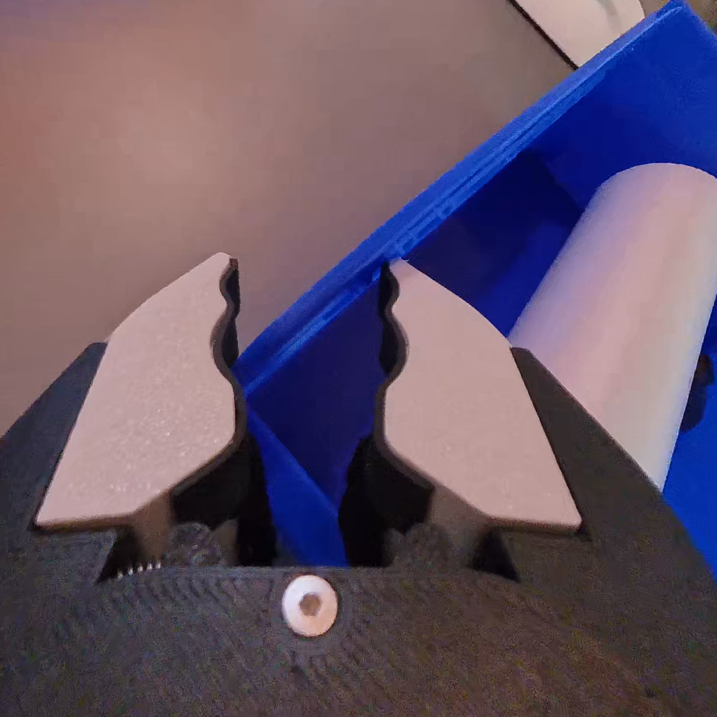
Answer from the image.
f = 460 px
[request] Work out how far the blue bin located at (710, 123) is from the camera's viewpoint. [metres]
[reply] I'd say 0.244 metres.
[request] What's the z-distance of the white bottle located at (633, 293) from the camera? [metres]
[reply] 0.190 metres or so.
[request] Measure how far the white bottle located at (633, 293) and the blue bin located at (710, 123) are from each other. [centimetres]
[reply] About 13.5 centimetres.
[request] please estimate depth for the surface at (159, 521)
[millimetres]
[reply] Roughly 66 millimetres from the viewpoint.
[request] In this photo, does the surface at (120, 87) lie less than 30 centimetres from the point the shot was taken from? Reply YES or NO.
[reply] YES
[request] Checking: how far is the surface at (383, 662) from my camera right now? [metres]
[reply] It's 0.052 metres away.
